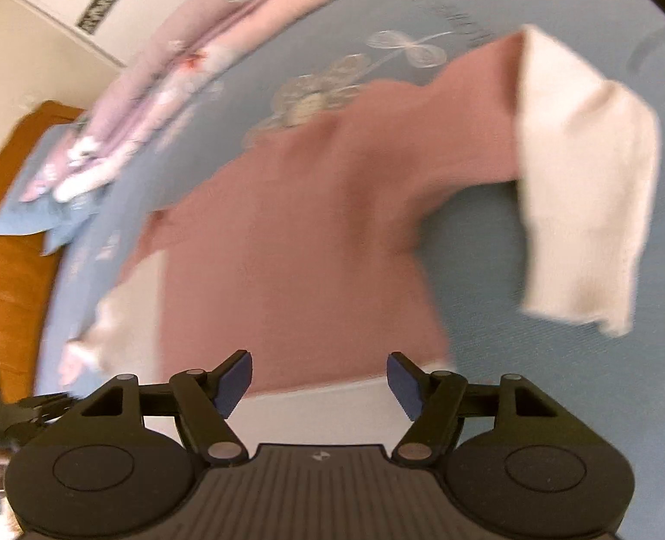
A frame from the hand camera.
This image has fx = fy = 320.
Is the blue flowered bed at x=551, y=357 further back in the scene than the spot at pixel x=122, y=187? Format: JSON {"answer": false}
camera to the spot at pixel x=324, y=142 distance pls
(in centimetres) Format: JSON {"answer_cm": 27.5}
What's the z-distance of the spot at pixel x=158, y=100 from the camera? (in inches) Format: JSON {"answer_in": 25.5}
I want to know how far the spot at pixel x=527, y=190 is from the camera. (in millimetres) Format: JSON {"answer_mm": 158}
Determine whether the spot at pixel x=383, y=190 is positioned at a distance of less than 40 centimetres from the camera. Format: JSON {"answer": true}
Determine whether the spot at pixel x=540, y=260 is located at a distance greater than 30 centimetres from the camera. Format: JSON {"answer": false}
